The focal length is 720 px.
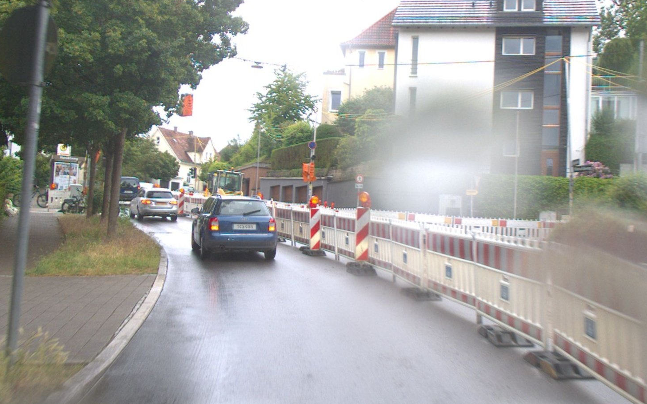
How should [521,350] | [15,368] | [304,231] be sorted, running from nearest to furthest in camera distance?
[15,368] < [521,350] < [304,231]

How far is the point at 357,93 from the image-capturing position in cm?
5675

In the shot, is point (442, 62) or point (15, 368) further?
point (442, 62)

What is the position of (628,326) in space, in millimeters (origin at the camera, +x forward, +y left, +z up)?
(5027, -2183, -853)

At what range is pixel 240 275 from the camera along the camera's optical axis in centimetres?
1359

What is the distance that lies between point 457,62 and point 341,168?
8361mm

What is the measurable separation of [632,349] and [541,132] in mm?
33960

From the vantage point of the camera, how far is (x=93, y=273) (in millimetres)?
13203

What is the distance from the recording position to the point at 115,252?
1509 cm

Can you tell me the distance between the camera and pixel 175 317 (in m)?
8.91

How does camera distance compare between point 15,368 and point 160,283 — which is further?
point 160,283

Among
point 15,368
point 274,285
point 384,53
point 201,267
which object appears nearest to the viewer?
point 15,368

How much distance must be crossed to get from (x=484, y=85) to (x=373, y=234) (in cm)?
2583

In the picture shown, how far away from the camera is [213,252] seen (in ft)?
53.2

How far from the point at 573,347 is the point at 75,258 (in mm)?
10689

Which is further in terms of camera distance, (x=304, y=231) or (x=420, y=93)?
(x=420, y=93)

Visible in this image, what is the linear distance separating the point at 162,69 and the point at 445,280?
8976 millimetres

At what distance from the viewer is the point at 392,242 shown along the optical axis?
13.2 metres

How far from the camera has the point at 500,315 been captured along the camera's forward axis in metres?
8.09

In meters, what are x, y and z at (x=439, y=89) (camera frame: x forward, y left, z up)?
(38.90, -6.32, 5.90)

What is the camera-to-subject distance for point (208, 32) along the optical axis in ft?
59.4

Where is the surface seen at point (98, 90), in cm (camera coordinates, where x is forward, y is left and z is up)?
(1725, 529, 250)

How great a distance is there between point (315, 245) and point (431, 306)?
8.49 meters
